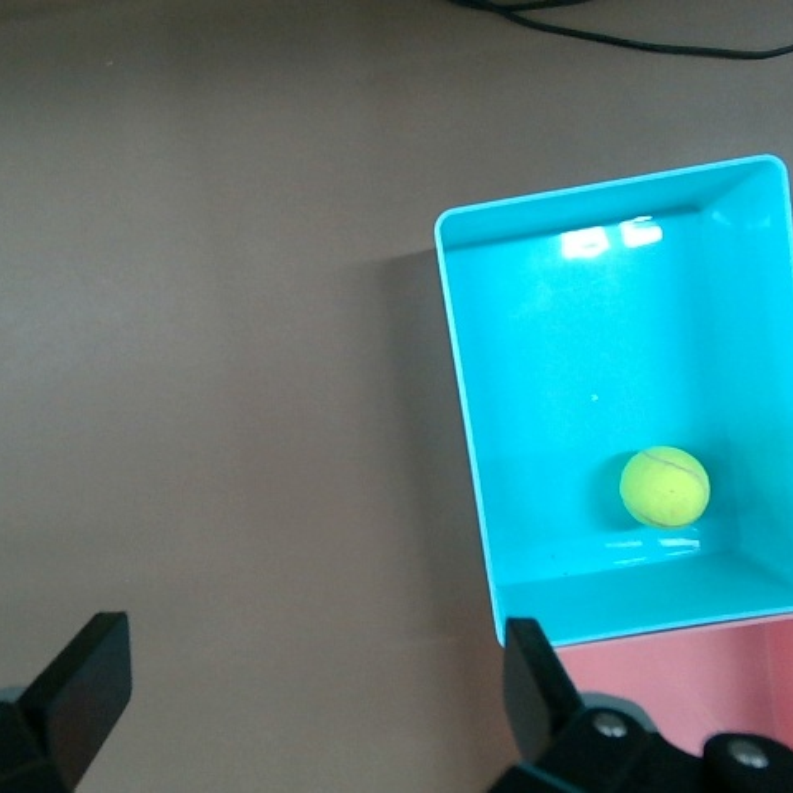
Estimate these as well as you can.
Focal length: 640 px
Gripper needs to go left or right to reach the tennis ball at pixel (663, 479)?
right

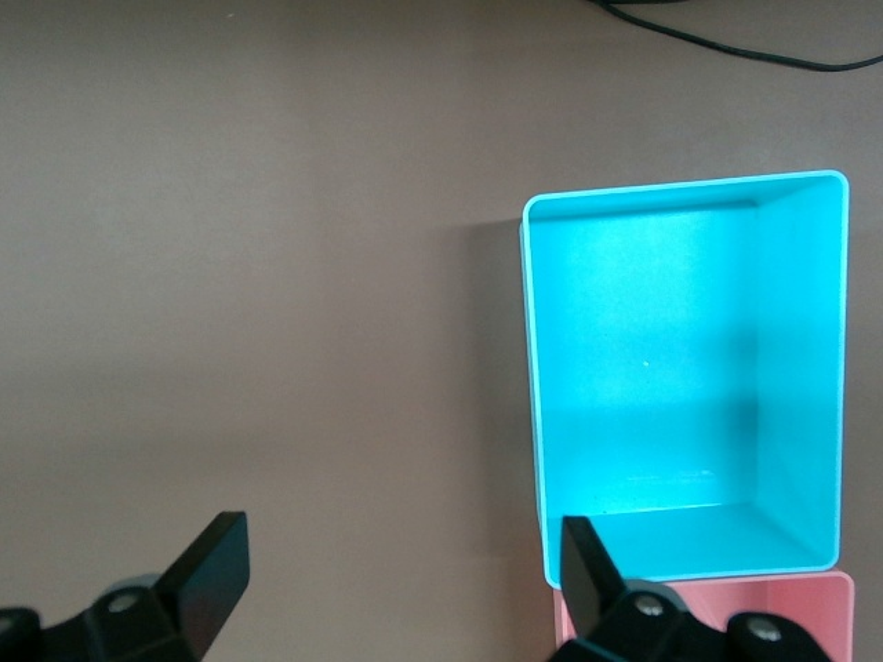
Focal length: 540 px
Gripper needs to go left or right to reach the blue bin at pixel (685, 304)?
right

